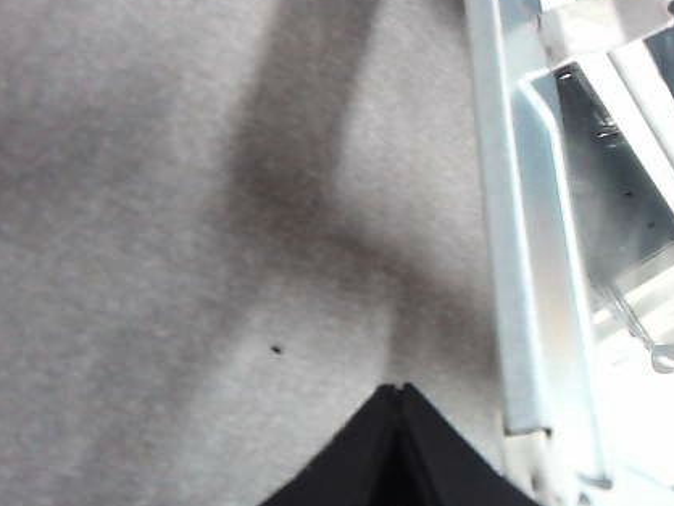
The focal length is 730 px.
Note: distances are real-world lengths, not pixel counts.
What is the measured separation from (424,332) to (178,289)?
0.329ft

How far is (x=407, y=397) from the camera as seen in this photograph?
12.2 centimetres

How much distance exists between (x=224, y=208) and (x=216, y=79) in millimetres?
31

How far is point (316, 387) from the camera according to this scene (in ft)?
0.676

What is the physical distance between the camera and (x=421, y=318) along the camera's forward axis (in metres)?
0.243

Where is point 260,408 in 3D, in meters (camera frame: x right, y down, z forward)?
(-0.020, 0.040, 0.190)

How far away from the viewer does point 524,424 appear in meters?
0.120

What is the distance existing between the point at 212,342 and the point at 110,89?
6.2 centimetres

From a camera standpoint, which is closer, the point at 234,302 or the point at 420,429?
the point at 420,429

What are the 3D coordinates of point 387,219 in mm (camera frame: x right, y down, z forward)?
(16, -10, 229)

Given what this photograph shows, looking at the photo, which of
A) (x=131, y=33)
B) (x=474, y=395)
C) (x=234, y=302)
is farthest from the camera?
(x=474, y=395)

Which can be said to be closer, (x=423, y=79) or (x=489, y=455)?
(x=423, y=79)

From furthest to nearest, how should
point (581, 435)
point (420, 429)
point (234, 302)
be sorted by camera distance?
point (234, 302) > point (581, 435) > point (420, 429)

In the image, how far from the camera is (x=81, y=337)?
0.508ft

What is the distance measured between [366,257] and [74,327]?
93mm

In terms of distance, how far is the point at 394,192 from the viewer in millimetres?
232

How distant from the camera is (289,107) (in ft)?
0.647

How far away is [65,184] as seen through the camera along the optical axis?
15.2 centimetres

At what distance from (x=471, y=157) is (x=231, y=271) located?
0.118 metres

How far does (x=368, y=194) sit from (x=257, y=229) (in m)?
0.046

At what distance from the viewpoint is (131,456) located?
163 millimetres

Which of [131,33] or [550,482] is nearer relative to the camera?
[550,482]

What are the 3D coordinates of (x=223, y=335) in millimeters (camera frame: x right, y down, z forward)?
(-28, 20, 182)
